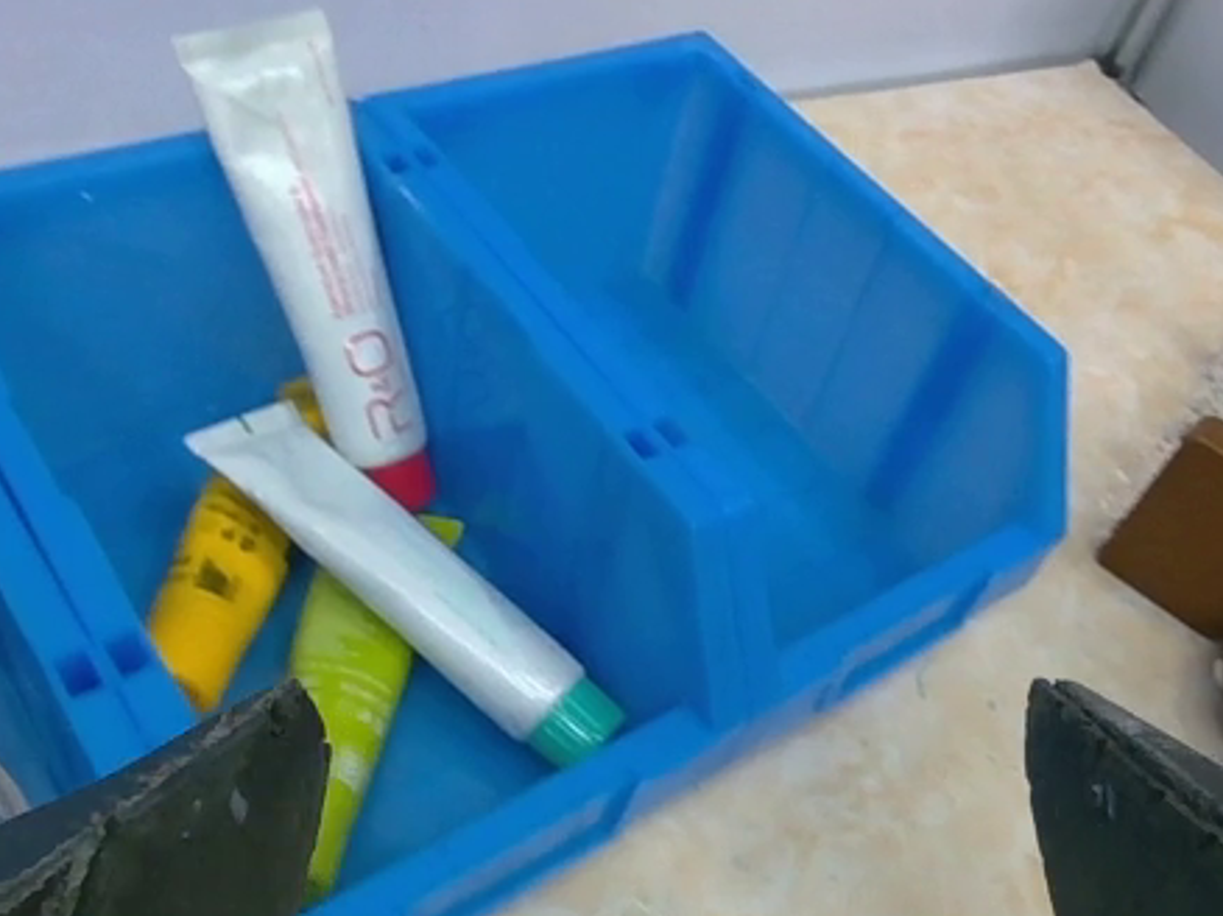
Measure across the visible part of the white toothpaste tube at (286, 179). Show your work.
Actual size ≈ 14.0 cm
Edge pixels: (249, 25), (357, 467)
Size in the image = sqrt((357 - 249)^2 + (467 - 25)^2) = 455 px
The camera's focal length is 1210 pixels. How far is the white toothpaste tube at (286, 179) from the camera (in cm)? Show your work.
Distance from the camera = focal length * actual size / size in the image = 1210 * 14.0 / 455 = 37.2 cm
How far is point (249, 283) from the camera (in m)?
0.41
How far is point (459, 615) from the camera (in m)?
0.37
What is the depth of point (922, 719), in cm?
43.5
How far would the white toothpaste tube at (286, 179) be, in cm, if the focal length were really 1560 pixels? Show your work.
Distance from the camera = focal length * actual size / size in the image = 1560 * 14.0 / 455 = 48.0 cm
